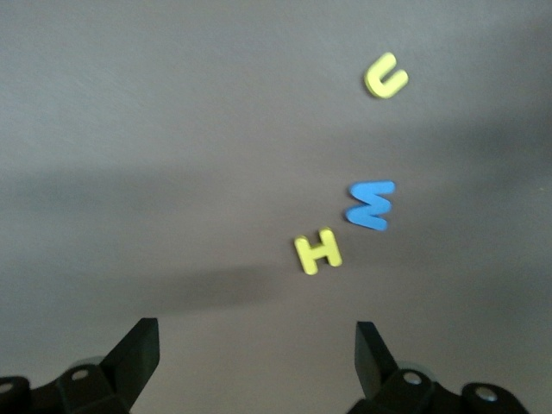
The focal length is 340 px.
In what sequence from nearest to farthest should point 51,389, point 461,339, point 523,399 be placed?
point 51,389
point 461,339
point 523,399

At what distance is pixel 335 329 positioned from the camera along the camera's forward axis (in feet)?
0.945

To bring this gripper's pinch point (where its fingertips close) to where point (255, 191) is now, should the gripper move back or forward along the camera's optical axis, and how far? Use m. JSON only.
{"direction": "forward", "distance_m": 0.089}

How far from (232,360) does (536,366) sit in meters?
0.282

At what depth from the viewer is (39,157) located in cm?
23.8

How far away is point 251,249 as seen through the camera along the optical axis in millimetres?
265

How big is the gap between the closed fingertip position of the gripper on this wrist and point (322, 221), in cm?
12.0

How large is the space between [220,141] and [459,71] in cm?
17.9

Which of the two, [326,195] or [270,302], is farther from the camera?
[270,302]

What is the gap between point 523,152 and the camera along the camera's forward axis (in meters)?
0.256

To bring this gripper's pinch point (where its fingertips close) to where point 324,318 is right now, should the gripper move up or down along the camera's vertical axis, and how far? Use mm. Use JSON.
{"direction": "down", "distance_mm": 30}

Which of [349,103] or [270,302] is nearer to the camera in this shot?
[349,103]

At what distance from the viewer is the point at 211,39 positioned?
8.80 inches

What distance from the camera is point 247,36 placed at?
0.736 feet

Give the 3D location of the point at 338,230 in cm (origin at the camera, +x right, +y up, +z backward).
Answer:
(4.7, -1.6, -26.4)

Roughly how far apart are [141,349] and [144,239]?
14.0 centimetres

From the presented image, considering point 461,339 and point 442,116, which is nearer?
point 442,116

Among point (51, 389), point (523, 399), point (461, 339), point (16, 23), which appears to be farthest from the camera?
point (523, 399)

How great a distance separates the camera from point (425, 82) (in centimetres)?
23.8

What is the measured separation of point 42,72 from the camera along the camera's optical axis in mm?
224

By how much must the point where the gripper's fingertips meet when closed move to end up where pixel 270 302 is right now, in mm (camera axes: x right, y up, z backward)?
(3, -14, -114)

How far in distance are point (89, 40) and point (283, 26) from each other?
0.129 m

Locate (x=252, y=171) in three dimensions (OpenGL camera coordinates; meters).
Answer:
(-0.020, 0.029, -0.249)

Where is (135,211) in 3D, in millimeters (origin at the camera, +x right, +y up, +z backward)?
(-108, -1, -252)

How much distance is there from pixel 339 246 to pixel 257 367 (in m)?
0.132

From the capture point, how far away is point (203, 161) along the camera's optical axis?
0.245m

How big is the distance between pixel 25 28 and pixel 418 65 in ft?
0.869
